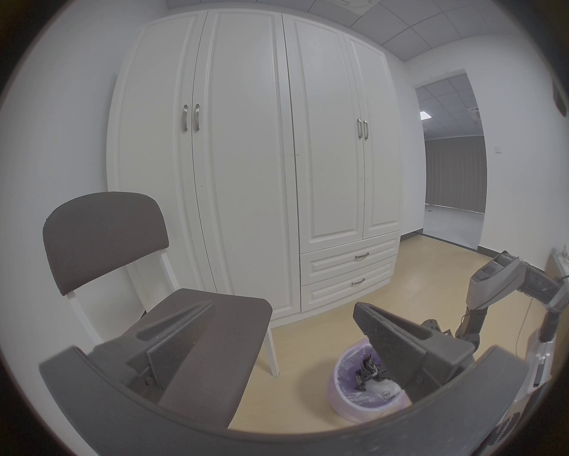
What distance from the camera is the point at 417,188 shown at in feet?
5.645

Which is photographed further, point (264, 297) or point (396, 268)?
point (396, 268)

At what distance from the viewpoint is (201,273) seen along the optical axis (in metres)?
0.591

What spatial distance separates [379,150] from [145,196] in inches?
43.70

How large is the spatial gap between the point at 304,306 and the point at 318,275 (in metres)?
0.202

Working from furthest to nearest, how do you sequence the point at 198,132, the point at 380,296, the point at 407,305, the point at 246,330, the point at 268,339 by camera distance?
the point at 380,296 > the point at 407,305 > the point at 198,132 > the point at 268,339 > the point at 246,330

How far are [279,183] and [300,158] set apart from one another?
0.470 ft

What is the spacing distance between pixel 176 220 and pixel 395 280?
1.526 metres

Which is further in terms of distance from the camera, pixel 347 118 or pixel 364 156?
pixel 364 156

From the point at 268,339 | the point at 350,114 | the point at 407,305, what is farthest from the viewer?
the point at 407,305

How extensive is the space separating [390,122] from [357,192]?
1.823 feet

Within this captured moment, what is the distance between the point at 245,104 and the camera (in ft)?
1.614

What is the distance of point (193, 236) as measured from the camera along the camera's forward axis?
0.550 m

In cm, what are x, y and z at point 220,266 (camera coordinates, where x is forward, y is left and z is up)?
(61.0, 26.7, -16.1)

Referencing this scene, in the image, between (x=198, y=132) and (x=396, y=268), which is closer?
(x=198, y=132)

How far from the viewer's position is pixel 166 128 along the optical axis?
423 millimetres

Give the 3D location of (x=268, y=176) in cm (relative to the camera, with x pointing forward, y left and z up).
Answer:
(59.0, 5.9, 20.6)

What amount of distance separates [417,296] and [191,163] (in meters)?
1.530

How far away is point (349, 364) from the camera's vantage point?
381mm

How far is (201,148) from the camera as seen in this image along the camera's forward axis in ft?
1.600

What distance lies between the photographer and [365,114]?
25.74 inches

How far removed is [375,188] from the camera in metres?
0.775

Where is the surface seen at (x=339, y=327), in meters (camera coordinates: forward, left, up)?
(0.751, -0.314, -0.558)
